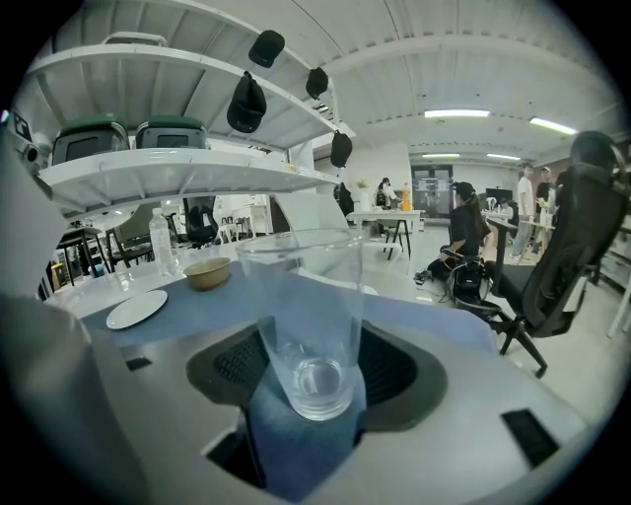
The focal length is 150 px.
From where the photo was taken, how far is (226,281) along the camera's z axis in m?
0.329

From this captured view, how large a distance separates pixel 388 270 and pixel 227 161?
926 mm

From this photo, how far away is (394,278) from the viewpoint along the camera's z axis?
2.331 feet

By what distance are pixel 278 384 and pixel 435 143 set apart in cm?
578.4

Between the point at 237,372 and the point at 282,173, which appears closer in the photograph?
the point at 237,372

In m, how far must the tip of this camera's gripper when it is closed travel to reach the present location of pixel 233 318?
0.166

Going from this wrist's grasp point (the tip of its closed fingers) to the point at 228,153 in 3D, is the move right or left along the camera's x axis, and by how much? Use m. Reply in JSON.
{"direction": "left", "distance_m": 0.294}

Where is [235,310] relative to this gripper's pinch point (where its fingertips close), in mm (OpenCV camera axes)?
(-130, 51, 115)

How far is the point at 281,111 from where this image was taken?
687 mm

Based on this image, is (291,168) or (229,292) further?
(291,168)

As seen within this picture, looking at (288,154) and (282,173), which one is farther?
(288,154)

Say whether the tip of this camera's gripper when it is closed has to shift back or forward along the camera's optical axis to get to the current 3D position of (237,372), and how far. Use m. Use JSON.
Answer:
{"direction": "back", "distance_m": 0.052}

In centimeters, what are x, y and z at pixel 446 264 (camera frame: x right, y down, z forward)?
(134.8, 16.8, 125.6)

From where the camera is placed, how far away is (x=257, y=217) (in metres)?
3.433

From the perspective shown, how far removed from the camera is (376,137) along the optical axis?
11.359 ft

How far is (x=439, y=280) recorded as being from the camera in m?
1.378

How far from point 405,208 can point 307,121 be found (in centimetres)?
103.1

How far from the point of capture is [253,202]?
351.0 centimetres

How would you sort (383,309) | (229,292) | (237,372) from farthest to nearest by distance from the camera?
(229,292) > (383,309) > (237,372)

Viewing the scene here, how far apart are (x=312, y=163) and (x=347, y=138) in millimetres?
575

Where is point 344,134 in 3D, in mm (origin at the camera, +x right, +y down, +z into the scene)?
(207, -845, 934)

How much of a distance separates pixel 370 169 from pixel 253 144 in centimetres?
407.2

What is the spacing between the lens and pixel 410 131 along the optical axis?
2.858 m

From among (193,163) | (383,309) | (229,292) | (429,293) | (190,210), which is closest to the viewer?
(383,309)

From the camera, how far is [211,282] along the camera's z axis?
0.918ft

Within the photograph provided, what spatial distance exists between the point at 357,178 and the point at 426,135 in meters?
2.380

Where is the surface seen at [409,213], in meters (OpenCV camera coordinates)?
(0.768, -0.291, 1.096)
